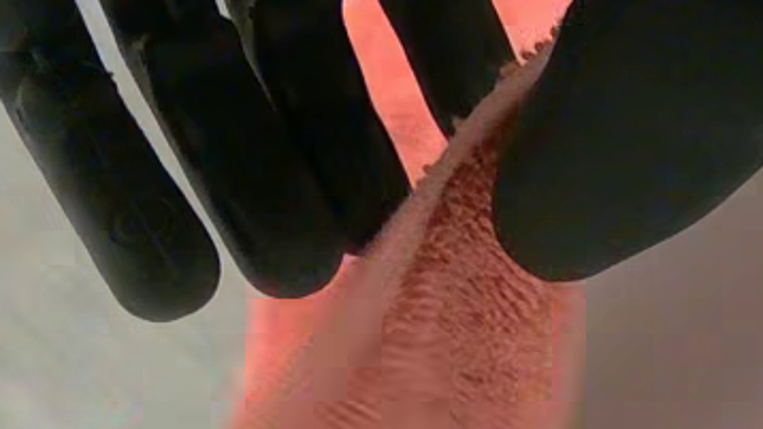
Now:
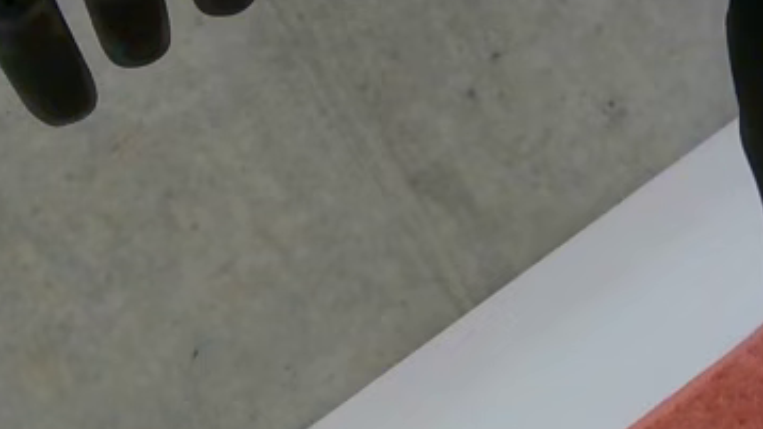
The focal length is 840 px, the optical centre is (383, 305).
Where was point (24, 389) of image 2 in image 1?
[131, 332]
